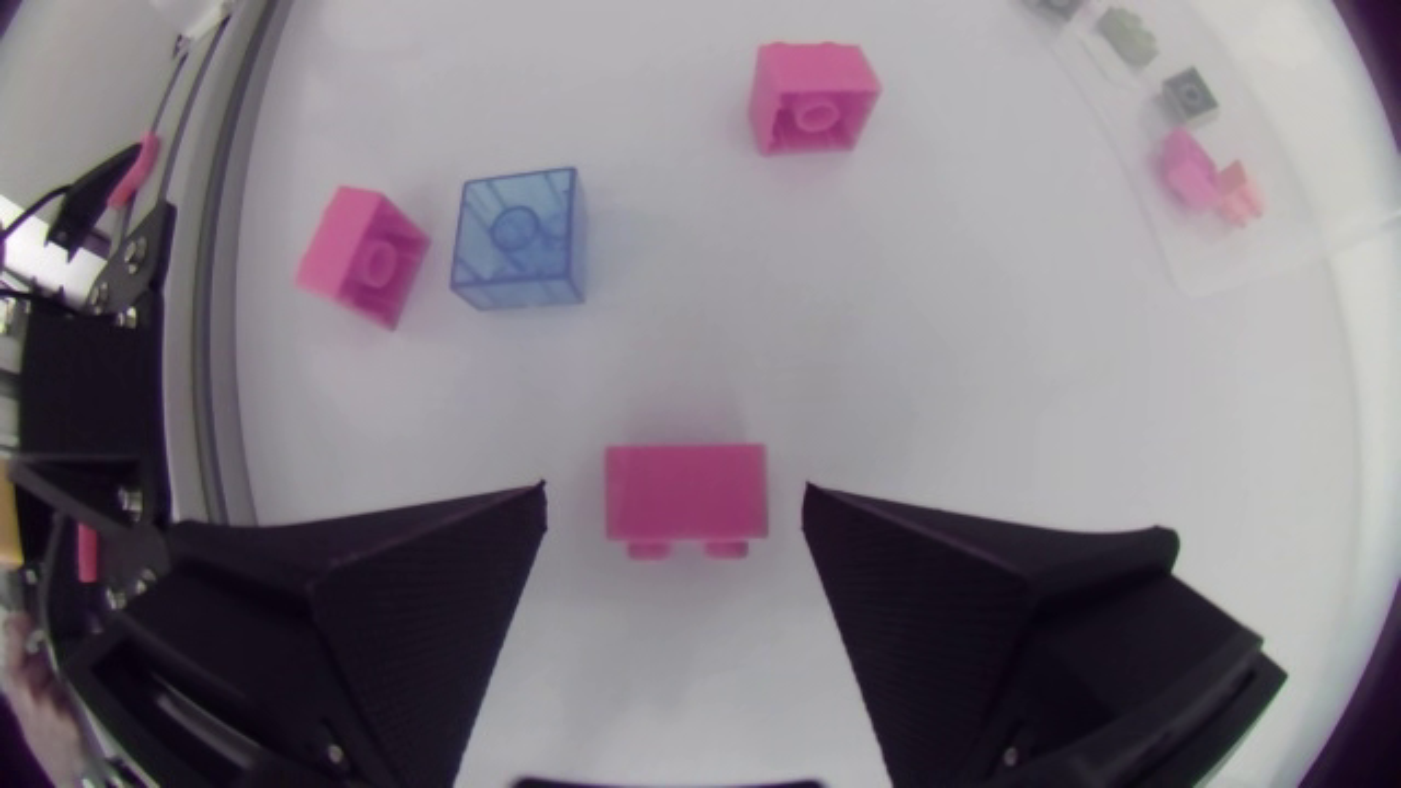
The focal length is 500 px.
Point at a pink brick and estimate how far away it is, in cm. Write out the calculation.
Location: (688, 495)
Edges: (606, 504), (764, 500)
Apparent span = √((764 - 606)² + (504 - 500)²) = 158 px
Actual span ≈ 3.1 cm
Depth = focal length · actual span / apparent span = 500 · 3.1 / 158 = 9.8 cm
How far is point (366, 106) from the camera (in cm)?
15.3
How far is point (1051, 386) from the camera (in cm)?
12.8
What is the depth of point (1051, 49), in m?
0.16
